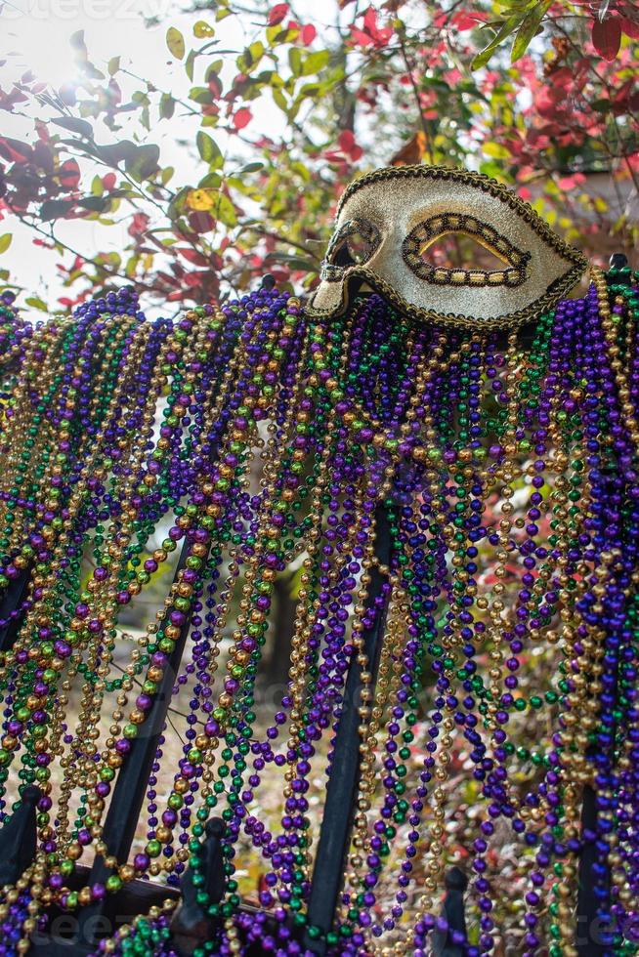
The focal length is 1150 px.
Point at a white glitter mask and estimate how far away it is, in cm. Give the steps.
Pixel: (423, 221)
Endpoints: (333, 234), (585, 268)
Apparent size = √((585 − 333)² + (268 − 234)²) = 254 px
Real size ≈ 13.3 cm
Depth = focal length × real size ÷ apparent size = 1150 × 13.3 ÷ 254 = 60.2 cm
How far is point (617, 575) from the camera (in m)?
0.56
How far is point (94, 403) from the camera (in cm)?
66.0
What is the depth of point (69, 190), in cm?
76.4
